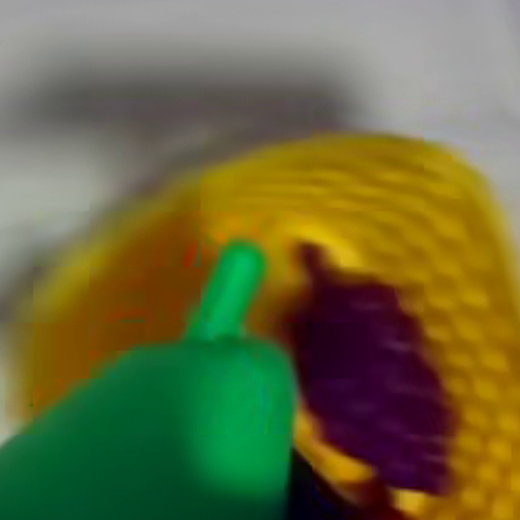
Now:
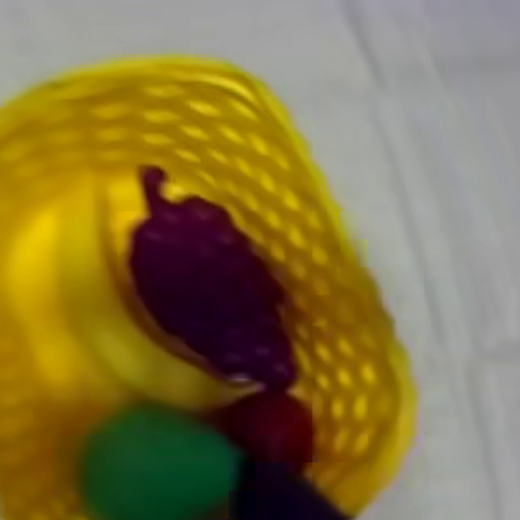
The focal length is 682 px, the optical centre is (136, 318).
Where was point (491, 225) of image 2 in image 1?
out of view
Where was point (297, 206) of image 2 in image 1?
[486, 309]
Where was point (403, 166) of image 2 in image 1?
out of view
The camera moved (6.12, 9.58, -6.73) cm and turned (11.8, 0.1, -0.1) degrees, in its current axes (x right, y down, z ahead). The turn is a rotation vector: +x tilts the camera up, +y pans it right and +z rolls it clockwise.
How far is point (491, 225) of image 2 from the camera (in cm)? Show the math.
Match in image 1: out of view, so can't triangulate
Depth ≈ 36.7 cm
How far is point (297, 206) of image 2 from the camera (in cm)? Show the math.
Match in image 1: (486, 309)
Lens distortion: too large to triangulate
Depth ≈ 30.0 cm
